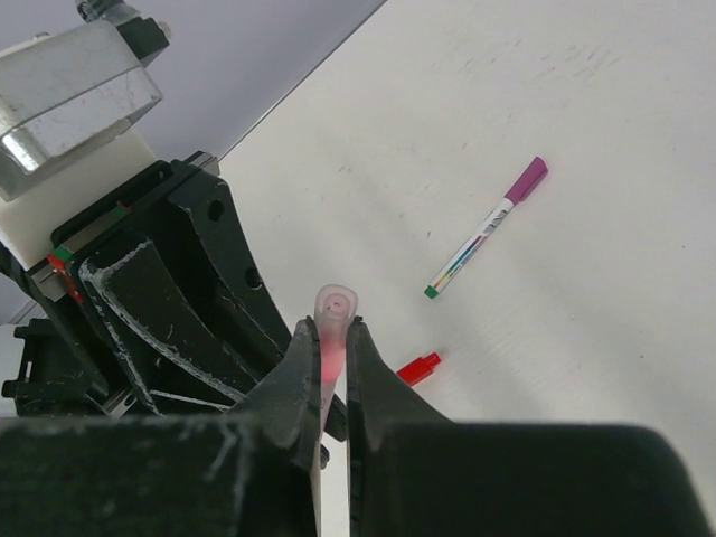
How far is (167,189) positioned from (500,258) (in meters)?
0.277

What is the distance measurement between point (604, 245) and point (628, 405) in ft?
0.361

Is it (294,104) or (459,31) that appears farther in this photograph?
(294,104)

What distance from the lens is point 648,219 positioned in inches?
13.34

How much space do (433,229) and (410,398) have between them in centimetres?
33.7

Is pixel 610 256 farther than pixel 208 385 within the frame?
Yes

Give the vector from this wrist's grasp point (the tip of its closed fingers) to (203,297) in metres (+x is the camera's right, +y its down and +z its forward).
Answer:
(-0.053, -0.008, 0.034)

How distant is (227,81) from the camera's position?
0.630 m

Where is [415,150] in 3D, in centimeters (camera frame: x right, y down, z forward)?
(5.3, -11.1, 45.7)

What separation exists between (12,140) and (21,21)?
51.1 centimetres

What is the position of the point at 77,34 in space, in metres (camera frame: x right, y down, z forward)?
(-0.066, -0.055, 0.111)

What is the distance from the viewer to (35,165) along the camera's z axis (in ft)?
0.342

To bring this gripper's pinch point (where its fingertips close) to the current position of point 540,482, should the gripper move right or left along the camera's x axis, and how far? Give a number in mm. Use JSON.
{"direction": "right", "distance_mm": 18}

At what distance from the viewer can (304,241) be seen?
47.8cm

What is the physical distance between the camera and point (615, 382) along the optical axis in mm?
311

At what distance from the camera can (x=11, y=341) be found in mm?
363

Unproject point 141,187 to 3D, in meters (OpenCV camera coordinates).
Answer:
(-0.076, -0.028, 0.166)

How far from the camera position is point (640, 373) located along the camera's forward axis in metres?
0.307

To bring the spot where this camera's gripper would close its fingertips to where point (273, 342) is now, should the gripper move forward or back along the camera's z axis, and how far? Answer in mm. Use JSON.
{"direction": "forward", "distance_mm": 42}

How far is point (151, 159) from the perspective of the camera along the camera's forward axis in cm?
17.0

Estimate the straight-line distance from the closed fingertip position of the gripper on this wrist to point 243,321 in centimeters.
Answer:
5.3

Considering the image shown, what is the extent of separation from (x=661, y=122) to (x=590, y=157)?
0.172 ft

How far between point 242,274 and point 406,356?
225 mm

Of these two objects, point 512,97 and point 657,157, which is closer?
point 657,157

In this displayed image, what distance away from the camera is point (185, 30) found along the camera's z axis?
56.1 centimetres

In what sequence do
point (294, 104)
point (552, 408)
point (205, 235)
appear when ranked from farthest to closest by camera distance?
point (294, 104)
point (552, 408)
point (205, 235)

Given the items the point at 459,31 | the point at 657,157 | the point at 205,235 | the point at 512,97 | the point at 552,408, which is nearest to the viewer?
the point at 205,235
